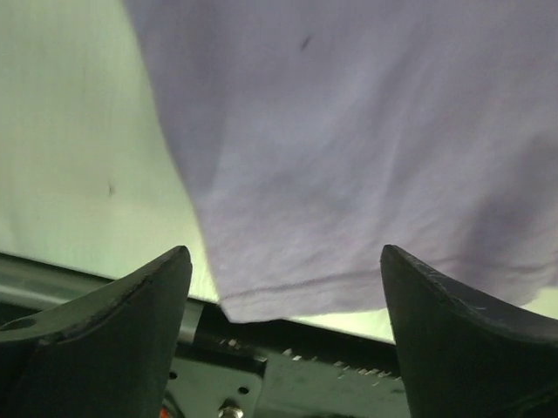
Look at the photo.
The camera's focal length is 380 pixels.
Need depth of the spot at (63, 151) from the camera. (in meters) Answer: It's about 0.163 m away.
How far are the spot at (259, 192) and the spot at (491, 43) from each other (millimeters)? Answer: I'd say 107 mm.
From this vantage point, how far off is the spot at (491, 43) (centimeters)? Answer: The depth is 13.5 cm.
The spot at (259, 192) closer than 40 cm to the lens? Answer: yes
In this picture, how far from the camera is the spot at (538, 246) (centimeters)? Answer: I'd estimate 17.2 cm.
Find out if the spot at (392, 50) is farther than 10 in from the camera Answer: no
